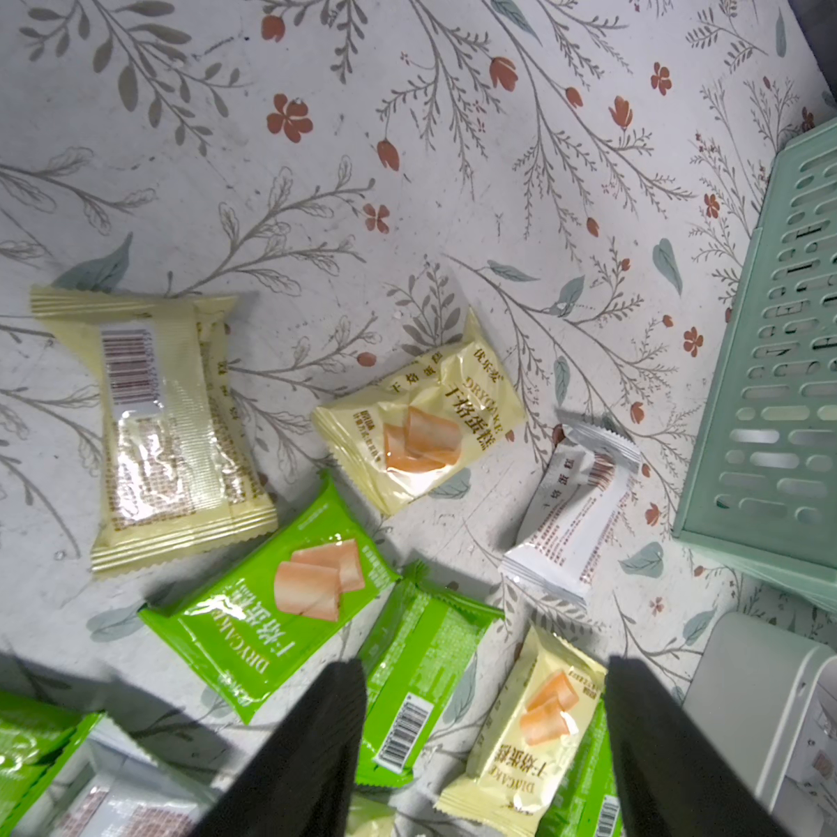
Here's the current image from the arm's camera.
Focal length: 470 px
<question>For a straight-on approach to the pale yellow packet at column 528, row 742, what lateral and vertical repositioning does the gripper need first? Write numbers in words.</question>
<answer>Right: two centimetres / down: thirteen centimetres.</answer>
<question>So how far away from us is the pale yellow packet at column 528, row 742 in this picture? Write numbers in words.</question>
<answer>Twenty-one centimetres.</answer>
